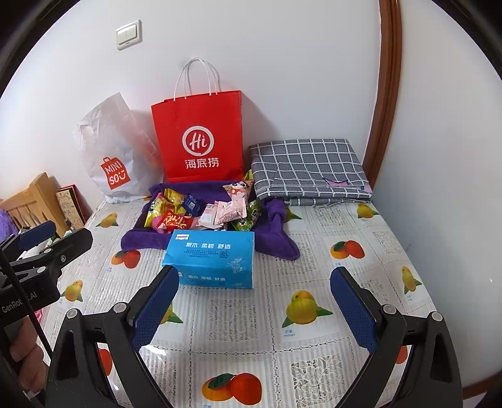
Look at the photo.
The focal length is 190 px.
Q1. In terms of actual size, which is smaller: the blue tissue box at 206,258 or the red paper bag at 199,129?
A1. the blue tissue box

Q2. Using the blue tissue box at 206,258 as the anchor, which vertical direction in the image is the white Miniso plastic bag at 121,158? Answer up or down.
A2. up

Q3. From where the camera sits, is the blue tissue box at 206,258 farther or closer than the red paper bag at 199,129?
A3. closer

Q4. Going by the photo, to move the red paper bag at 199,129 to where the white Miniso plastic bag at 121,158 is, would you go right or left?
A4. left

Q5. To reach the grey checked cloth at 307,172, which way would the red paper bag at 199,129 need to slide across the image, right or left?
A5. right

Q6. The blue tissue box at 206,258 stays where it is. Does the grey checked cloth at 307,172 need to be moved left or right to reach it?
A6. left

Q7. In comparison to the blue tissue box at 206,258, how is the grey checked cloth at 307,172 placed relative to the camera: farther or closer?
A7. farther

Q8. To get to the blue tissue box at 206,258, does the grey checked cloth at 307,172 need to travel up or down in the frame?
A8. down

